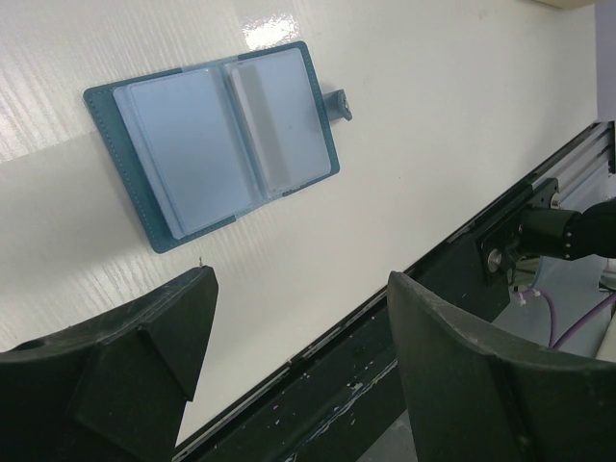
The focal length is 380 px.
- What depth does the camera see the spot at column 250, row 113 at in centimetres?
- I'd say 25.9 centimeters.
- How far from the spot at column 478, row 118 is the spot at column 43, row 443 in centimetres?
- roughly 45.6 centimeters
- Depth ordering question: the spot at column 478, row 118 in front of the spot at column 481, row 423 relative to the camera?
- nope
